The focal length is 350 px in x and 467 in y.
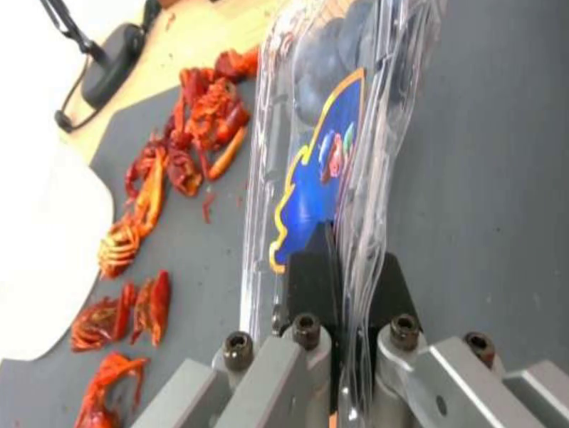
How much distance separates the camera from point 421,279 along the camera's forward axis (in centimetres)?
20.7

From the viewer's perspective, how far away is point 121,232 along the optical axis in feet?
1.282

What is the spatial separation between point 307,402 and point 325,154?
79mm

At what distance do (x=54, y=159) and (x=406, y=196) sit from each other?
37.6cm

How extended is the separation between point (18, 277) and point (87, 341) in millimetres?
80

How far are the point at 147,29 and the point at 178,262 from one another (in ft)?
1.560

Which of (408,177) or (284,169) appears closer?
(284,169)

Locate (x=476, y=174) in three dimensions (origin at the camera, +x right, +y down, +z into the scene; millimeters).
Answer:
(123, -19, 213)

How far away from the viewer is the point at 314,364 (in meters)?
0.089

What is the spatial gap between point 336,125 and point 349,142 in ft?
0.043

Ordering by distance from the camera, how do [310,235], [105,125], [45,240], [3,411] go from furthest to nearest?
[105,125], [3,411], [45,240], [310,235]

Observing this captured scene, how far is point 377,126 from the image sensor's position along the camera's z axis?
0.112m

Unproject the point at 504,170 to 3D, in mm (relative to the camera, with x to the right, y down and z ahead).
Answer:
(136, -20, 203)

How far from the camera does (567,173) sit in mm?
182

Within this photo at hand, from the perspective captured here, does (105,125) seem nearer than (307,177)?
No

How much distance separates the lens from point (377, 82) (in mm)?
113

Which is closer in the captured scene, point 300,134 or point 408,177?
point 300,134

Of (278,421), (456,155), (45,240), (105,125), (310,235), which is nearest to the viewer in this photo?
(278,421)

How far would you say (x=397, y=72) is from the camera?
0.111m

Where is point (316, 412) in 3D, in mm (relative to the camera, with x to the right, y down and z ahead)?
(9, 40, 91)

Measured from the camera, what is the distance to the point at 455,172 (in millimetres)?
222

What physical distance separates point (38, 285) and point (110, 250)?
0.237 ft

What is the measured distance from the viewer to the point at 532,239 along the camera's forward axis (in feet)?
0.590
